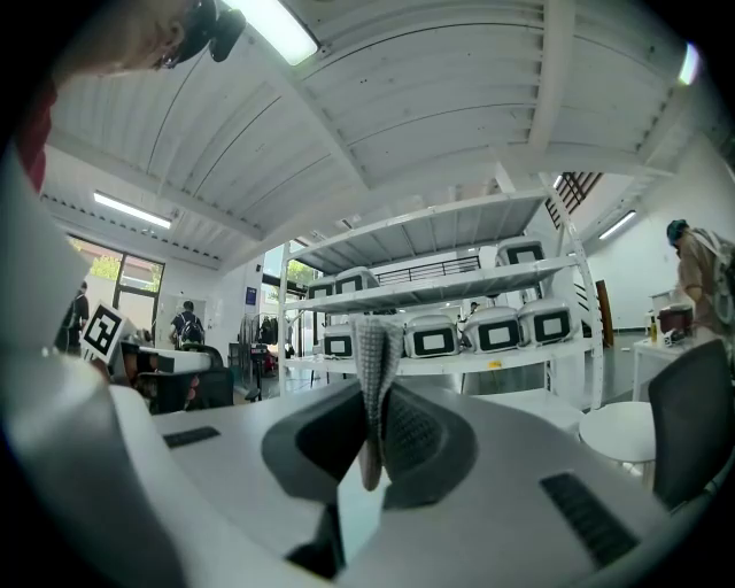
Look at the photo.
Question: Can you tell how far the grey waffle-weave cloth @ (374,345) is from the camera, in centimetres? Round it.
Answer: About 8 centimetres from the camera.

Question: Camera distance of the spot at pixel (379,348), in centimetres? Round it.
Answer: Around 9 centimetres.

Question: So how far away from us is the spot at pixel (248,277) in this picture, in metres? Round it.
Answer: It's about 3.86 metres away.

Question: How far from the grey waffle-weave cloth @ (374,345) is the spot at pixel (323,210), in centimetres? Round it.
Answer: They're about 232 centimetres apart.

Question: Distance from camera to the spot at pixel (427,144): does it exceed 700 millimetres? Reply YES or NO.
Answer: YES

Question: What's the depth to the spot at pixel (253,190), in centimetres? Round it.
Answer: I'd estimate 169 centimetres.

